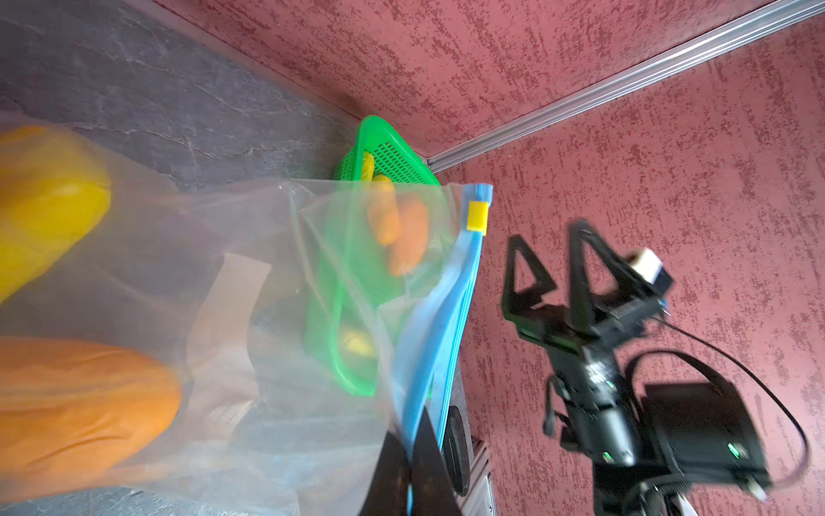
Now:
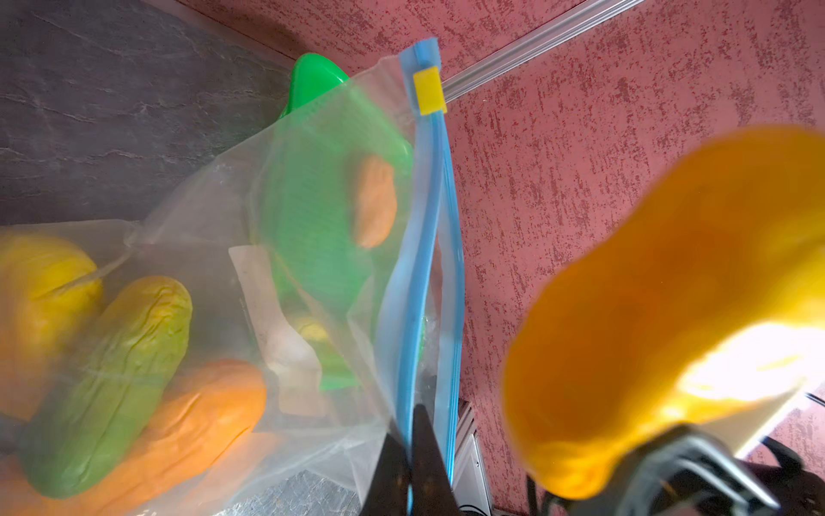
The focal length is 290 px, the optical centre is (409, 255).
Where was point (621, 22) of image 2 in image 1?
[632, 99]
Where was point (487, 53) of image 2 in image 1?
[513, 117]
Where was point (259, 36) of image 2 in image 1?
[331, 98]
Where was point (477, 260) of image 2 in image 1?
[497, 298]
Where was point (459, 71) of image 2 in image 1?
[488, 130]
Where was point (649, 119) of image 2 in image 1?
[660, 180]
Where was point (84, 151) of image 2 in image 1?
[211, 179]
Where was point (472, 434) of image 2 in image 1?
[486, 475]
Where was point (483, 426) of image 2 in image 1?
[497, 469]
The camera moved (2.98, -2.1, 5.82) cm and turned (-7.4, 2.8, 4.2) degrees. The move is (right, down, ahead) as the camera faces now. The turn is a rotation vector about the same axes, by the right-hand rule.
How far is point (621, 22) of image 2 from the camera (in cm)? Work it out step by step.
In image 1: (632, 99)
Lens distortion: small, but non-square pixels can throw off triangulation
Depth: about 52.1 cm
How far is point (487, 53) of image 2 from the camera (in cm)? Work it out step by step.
In image 1: (513, 117)
Lens distortion: small, but non-square pixels can throw off triangulation
Depth: about 59.7 cm
